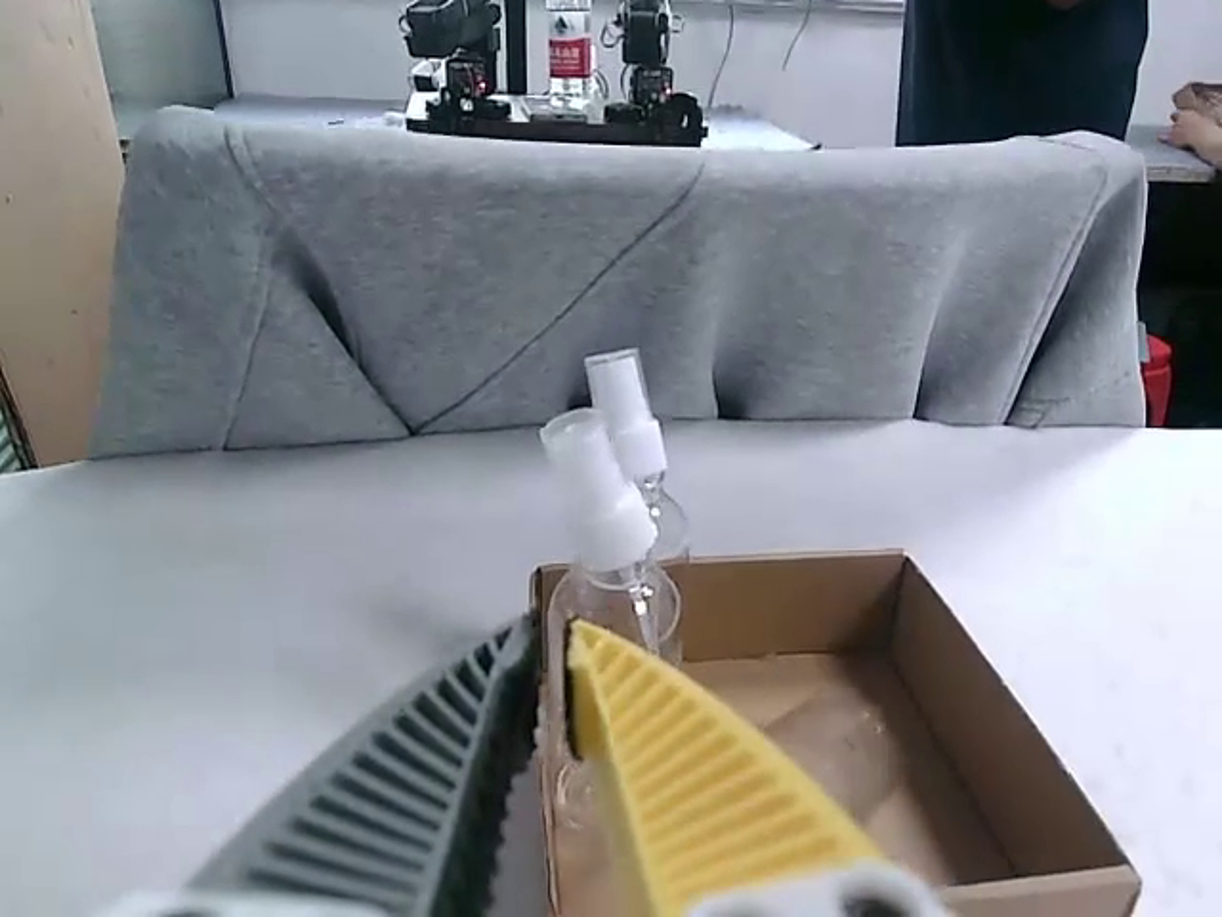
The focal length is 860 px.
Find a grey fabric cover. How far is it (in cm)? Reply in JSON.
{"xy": [571, 268], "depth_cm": 37.2}
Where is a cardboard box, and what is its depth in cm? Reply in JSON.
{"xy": [993, 767], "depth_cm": 29.3}
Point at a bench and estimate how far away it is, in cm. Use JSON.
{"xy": [230, 572], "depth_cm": 40.4}
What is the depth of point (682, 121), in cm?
106.4
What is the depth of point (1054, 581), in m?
0.414
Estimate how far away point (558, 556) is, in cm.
42.3
